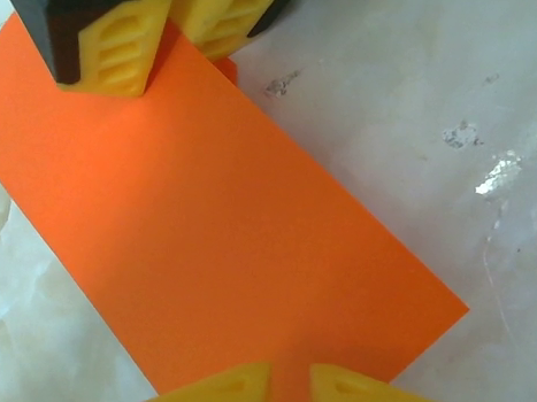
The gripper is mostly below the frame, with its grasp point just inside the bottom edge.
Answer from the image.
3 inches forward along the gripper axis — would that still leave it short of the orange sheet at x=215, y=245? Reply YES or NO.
NO.
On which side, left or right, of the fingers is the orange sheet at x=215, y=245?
Left.
